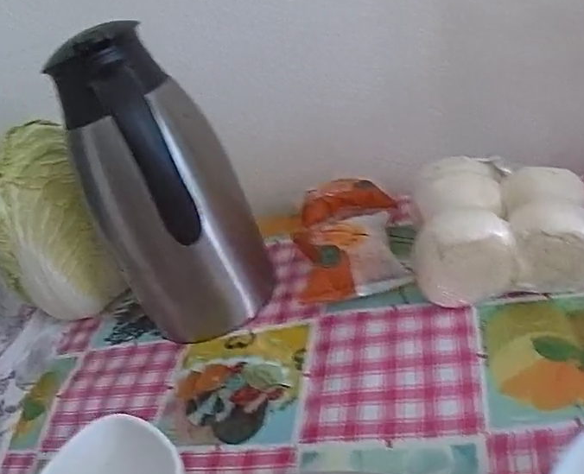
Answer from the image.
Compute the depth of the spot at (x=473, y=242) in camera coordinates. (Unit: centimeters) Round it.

approx. 36 centimeters

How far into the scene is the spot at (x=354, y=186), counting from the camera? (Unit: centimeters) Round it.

approx. 51 centimeters

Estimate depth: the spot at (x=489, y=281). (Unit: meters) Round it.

approx. 0.38 meters

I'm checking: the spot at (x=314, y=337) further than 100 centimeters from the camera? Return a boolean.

false

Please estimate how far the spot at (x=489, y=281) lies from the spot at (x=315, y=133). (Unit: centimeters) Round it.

approx. 27 centimeters

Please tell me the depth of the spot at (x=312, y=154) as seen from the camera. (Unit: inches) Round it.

approx. 23 inches

